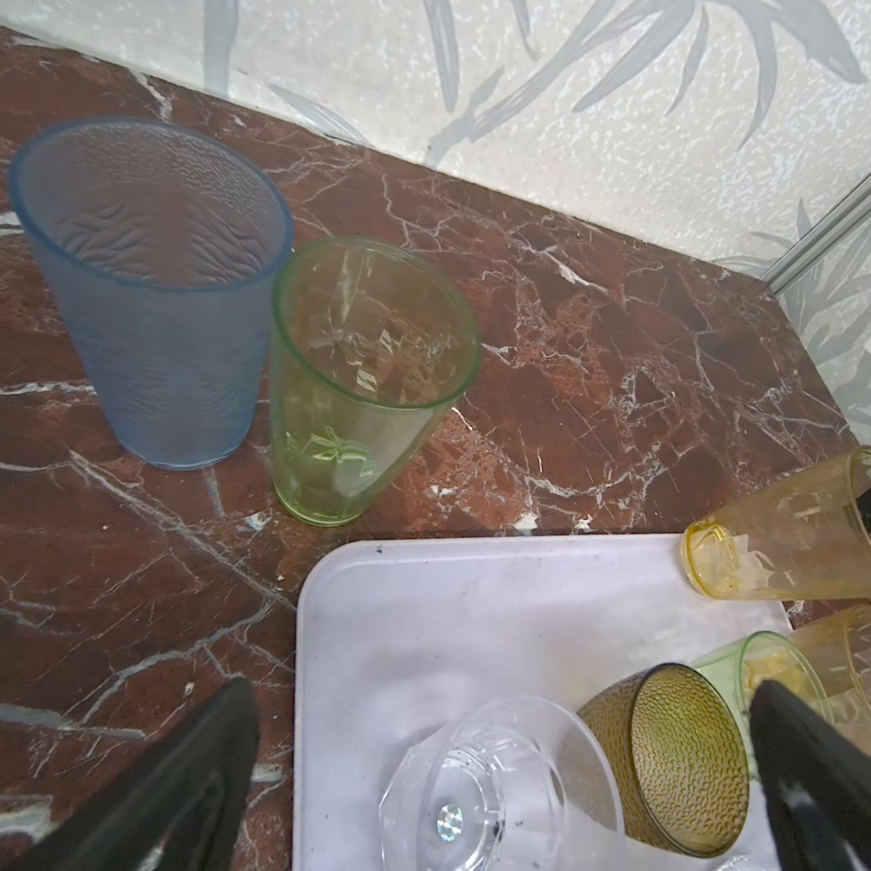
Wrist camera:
[INFO] end effector to the pale lilac tray at pixel (456, 604) axial (millimetres): 159
[INFO] the pale lilac tray at pixel (456, 604) offset left or right (millimetres; use signs: + is left): +31
